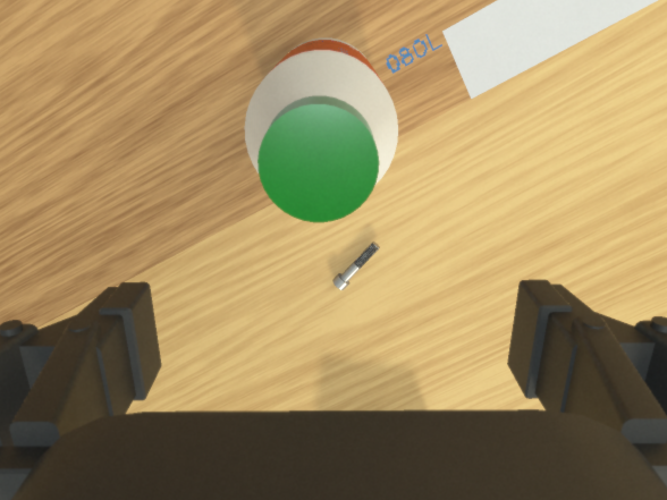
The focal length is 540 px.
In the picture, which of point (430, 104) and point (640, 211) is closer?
point (430, 104)

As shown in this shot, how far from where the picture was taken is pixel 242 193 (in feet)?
0.841

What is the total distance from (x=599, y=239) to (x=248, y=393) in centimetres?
20.4

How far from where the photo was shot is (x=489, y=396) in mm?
308

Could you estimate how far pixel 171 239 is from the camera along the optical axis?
26.6cm

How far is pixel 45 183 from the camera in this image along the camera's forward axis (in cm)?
25.4

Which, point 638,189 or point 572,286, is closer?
point 638,189

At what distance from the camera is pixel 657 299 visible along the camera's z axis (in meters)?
0.282

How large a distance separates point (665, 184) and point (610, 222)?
1.14 inches

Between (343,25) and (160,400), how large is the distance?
0.226m

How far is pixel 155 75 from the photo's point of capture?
0.234 m

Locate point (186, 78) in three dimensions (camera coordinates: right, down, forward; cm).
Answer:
(-6.5, -7.5, 23.4)

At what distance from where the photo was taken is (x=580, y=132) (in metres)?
0.245

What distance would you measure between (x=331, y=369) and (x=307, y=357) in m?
0.015

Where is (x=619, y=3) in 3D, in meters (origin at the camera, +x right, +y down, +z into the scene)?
(0.118, -0.101, 0.223)

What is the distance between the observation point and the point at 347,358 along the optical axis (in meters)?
0.297
